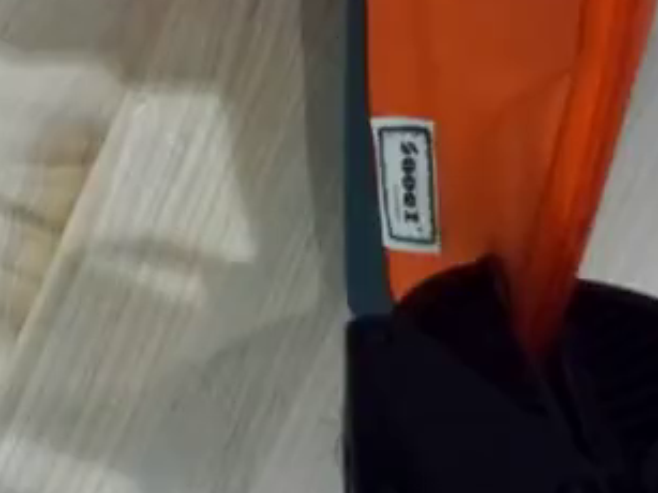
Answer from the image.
the orange fabric @ (479, 65)-the spot at (97, 18) closer to camera	The orange fabric @ (479, 65)
camera depth of the small white label @ (401, 183)	8.1 inches
the spot at (307, 101) camera range	9.9 inches
depth to the spot at (577, 11)	6.9 inches
the orange fabric @ (479, 65) / the spot at (577, 11) distance	1.0 inches
lens-to-spot at (264, 307) distance	10.3 inches
the spot at (138, 211) depth (from camera)	9.7 inches
measured depth of the spot at (348, 140)	10.0 inches
